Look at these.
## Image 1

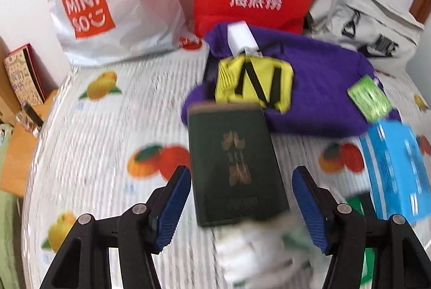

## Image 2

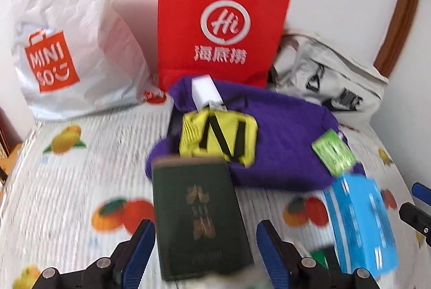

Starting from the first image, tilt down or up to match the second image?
up

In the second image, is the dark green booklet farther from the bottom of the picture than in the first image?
no

